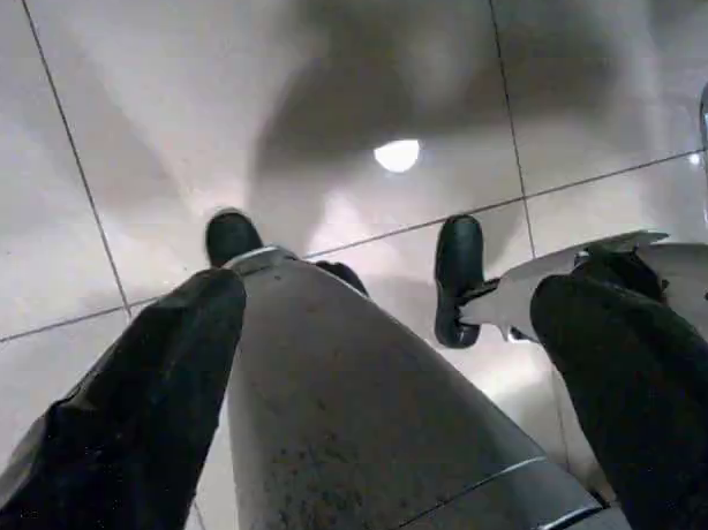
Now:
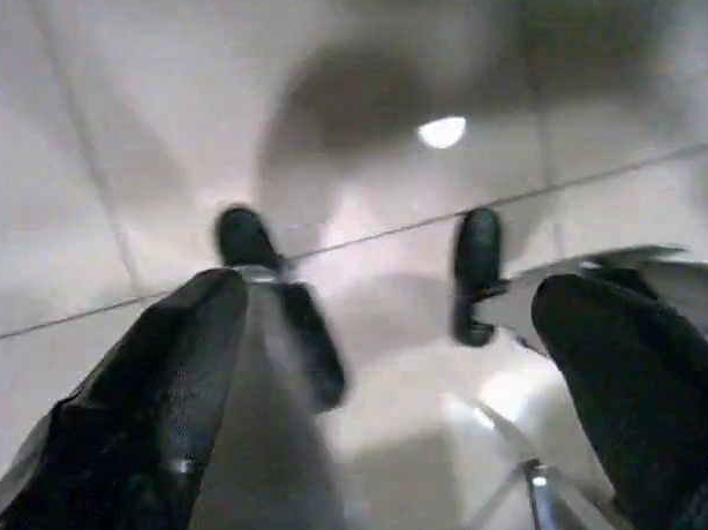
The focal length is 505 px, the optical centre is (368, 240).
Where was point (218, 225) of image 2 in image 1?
[207, 230]
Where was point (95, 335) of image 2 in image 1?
[77, 345]
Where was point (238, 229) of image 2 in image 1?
[227, 234]
